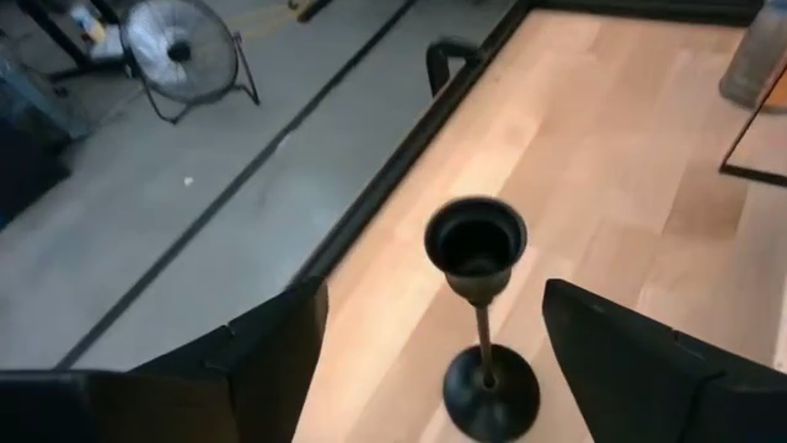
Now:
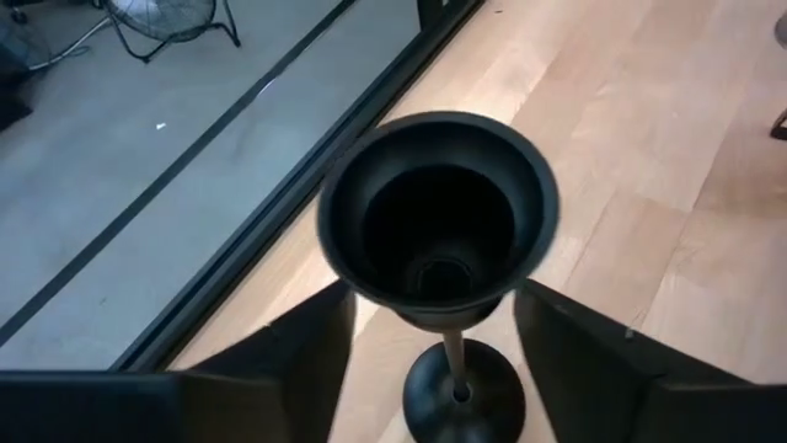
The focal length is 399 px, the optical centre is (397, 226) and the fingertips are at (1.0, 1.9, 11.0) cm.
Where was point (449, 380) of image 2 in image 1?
[479, 372]
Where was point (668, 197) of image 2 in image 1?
[642, 223]
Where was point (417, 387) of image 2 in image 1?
[454, 383]
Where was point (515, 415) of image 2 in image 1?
[530, 402]
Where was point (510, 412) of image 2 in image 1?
[527, 400]
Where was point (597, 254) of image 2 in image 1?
[588, 271]
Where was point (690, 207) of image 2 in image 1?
[660, 230]
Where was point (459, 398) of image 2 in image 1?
[487, 385]
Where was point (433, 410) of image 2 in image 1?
[470, 399]
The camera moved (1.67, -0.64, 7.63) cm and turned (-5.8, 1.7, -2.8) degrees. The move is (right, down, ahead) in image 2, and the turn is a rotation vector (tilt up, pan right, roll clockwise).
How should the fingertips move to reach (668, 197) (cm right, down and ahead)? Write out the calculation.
Match in image 1: (642, 223)
Lens distortion: small
Corrected for the turn = (642, 223) rotated by (5.8, -1.7, 2.8) degrees = (628, 194)
Disparity in x = 628 − 668 = -40 px
Pixels from centre = 628 − 397 = 231 px
Depth = (focal length × move right − pixels from centre × move ahead) ÷ disparity = (399 × 1.67 − 231 × 7.63) ÷ (-40) = (666.33 − 1762.53) ÷ (-40) = -1096.2 ÷ (-40) = 27.4 cm
Right of the camera ≈ 18.8 cm
Down from the camera ≈ -2.0 cm
From the fingertips = (right, down, depth) − fingertips = (18.8, -2.0, 27.4) − (1.0, 1.9, 11.0) = (17.8, -3.9, 16.4) cm
If I closed now, would that point be between the fingertips? no
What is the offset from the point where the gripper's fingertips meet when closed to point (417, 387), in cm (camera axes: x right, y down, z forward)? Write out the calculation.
Match in image 1: (454, 383)
Lens distortion: small
Corrected for the turn = (454, 383) rotated by (5.8, -1.7, 2.8) degrees = (434, 340)
Disparity in y = 340 − 387 = -47 px
Pixels from centre = 340 − 226 = 114 px
Depth = (focal length × move down − pixels from centre × move ahead) ÷ disparity = (399 × (-0.64) − 114 × 7.63) ÷ (-47) = (-255.36 − 869.82) ÷ (-47) = -1125.18 ÷ (-47) = 23.9 cm
Right of the camera = (x − centre x) × depth ÷ focal length = (417 − 397) × 23.9 ÷ 399 = 1.2 cm
Down from the camera = (y − centre y) × depth ÷ focal length = (387 − 226) × 23.9 ÷ 399 = 9.6 cm
From the fingertips = (right, down, depth) − fingertips = (1.2, 9.6, 23.9) − (1.0, 1.9, 11.0) = (0.2, 7.7, 12.9) cm
If I closed now, would that point be between the fingertips? no
